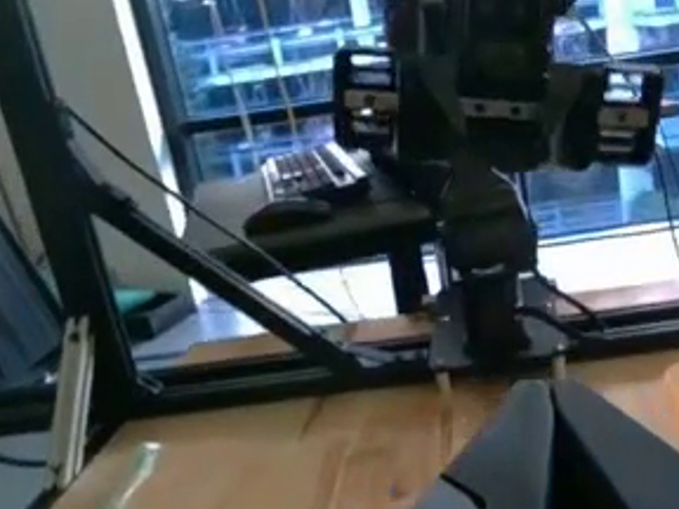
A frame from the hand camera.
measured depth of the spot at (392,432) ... 0.63 meters
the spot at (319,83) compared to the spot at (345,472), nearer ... The spot at (345,472)
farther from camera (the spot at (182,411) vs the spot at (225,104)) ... The spot at (225,104)
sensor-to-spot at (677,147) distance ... 3.40 meters
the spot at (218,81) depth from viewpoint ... 3.74 meters
